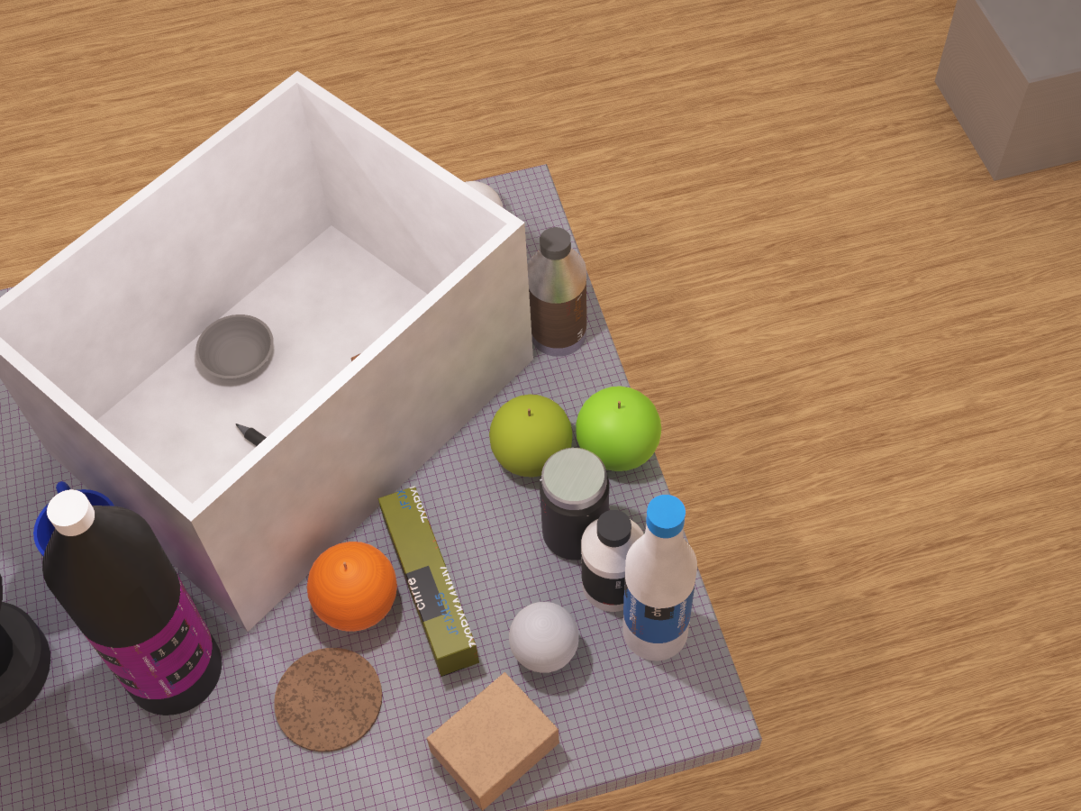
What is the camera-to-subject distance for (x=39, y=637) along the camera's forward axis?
4.215 feet

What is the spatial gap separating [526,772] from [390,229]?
572mm

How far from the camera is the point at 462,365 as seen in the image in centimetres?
135.0

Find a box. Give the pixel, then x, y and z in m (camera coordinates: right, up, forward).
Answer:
[494, 741], at (-0.040, -0.287, 1.214)

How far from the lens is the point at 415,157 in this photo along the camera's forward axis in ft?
4.365

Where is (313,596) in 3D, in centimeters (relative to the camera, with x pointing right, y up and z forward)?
(-20.4, -17.2, 127.2)

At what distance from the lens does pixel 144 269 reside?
1369 mm

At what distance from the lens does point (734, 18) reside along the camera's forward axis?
8.767ft

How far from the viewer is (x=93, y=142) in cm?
255.3

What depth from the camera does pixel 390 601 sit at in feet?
4.207

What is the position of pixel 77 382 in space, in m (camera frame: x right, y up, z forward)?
(-0.453, 0.022, 1.385)

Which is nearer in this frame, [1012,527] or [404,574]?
[404,574]

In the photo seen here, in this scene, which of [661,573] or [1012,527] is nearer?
[661,573]

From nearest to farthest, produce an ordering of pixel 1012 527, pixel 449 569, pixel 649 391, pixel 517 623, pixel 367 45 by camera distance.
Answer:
pixel 517 623, pixel 449 569, pixel 1012 527, pixel 649 391, pixel 367 45

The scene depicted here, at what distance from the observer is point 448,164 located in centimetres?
249.8

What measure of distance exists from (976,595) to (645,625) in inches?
37.94

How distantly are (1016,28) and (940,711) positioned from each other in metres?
1.114

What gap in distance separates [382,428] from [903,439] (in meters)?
1.120
